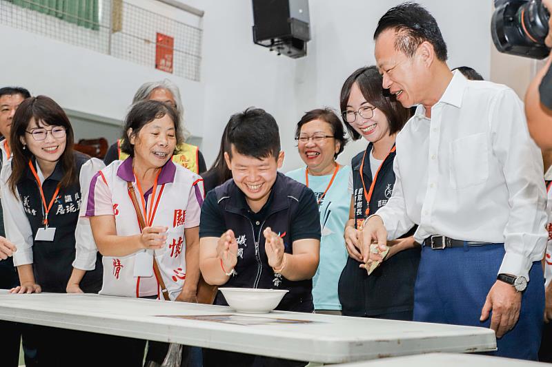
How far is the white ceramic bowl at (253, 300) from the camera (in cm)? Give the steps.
Endpoints: (218, 288), (288, 291)
Actual size ~ 18.3 cm
Apparent size = sqrt((288 - 218)**2 + (291 - 288)**2) = 70 px
Focal length ~ 610 px
Distance = focal length * actual size / apparent size = 610 * 18.3 / 70 = 159.5 cm
